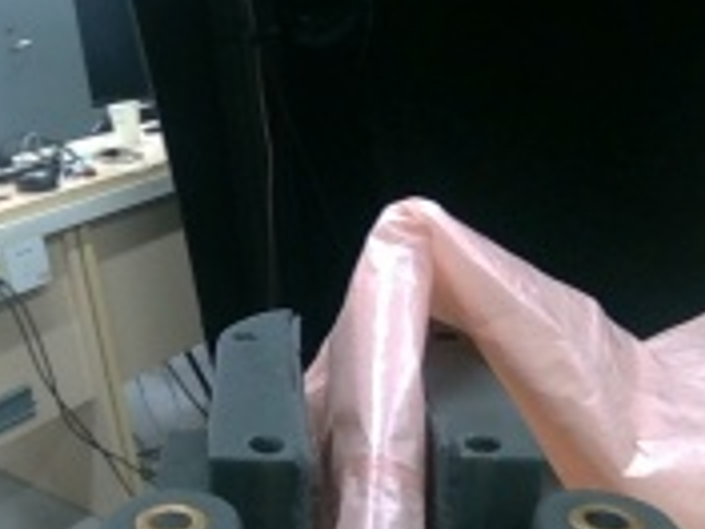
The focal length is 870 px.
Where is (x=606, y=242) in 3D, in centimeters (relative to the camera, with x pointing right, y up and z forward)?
(37.0, 2.9, 134.2)

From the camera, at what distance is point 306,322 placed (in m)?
1.603

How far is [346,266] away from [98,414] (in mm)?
579

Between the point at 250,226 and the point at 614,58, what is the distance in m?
0.633

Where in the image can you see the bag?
[642, 438]

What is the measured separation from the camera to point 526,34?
51.81 inches

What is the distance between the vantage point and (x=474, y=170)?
143.5 cm

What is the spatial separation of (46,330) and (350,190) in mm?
608

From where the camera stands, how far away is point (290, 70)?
149.8cm

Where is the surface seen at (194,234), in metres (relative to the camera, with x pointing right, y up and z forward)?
(-0.276, 0.051, 1.490)

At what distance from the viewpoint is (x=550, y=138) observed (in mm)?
1344

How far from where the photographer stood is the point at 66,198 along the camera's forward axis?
1552 mm

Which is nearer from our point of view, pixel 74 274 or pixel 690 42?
pixel 690 42

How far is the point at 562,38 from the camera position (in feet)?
4.221

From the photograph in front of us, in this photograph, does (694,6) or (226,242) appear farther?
(226,242)

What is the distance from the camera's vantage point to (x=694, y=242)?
126.6 centimetres

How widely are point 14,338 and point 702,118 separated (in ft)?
3.738

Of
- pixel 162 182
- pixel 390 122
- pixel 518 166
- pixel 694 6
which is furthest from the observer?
pixel 162 182
